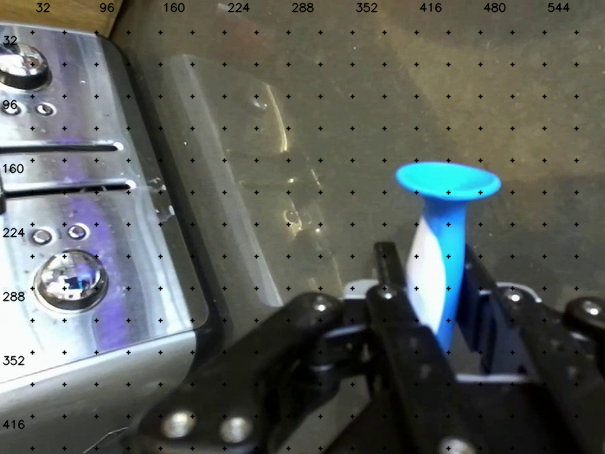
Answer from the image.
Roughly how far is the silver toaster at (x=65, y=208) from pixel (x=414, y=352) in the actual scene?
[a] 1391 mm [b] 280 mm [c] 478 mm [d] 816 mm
b
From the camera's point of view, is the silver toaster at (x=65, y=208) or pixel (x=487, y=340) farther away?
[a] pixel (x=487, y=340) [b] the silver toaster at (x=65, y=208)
b
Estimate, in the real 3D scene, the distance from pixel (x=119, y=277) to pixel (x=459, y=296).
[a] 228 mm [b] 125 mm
a
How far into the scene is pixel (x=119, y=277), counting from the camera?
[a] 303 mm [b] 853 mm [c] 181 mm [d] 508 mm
a
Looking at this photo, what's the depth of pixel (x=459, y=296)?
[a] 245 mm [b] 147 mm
b
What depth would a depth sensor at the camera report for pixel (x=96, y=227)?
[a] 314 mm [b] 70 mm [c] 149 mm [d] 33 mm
a
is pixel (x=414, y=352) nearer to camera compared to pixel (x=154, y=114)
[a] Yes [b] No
a
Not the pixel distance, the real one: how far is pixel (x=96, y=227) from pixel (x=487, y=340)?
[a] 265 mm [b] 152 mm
a
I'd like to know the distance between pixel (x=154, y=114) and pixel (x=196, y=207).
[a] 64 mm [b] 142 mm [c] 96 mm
c
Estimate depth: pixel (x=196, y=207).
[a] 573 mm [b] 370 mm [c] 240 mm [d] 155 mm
b
